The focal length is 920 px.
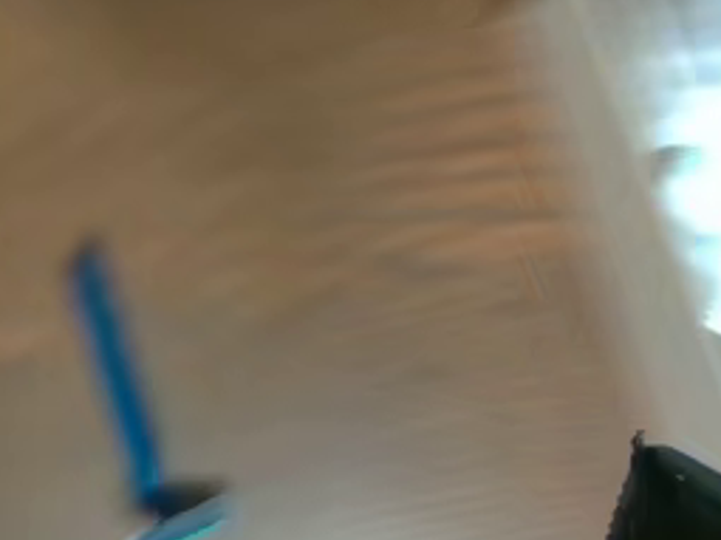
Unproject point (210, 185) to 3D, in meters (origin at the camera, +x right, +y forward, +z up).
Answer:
(-0.058, 0.352, 0.033)

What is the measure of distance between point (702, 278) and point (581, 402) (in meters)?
0.063

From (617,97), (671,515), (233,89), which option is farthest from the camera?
(233,89)

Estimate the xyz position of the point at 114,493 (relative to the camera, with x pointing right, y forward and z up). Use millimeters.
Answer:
(-93, 343, -84)

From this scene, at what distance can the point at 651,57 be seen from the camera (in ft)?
1.125

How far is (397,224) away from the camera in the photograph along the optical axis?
36.0cm

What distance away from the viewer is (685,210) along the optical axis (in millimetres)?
341

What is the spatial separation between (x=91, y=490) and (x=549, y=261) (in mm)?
192

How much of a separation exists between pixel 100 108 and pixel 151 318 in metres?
0.085

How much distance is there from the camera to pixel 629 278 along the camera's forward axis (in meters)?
0.363

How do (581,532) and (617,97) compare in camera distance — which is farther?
(581,532)

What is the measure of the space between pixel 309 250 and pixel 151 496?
0.110m

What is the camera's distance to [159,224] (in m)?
0.349

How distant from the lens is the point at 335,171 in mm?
358

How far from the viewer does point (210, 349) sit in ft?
1.147

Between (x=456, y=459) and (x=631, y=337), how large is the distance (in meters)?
0.079

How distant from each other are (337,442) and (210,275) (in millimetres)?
77

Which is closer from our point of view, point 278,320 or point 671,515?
point 671,515

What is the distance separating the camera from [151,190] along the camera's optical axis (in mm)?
349

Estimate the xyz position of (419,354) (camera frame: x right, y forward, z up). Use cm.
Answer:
(2.0, 35.9, -3.1)

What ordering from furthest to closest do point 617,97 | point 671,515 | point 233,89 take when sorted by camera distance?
point 233,89 > point 617,97 > point 671,515

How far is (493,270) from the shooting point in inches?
14.33

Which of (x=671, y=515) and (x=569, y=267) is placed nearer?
(x=671, y=515)
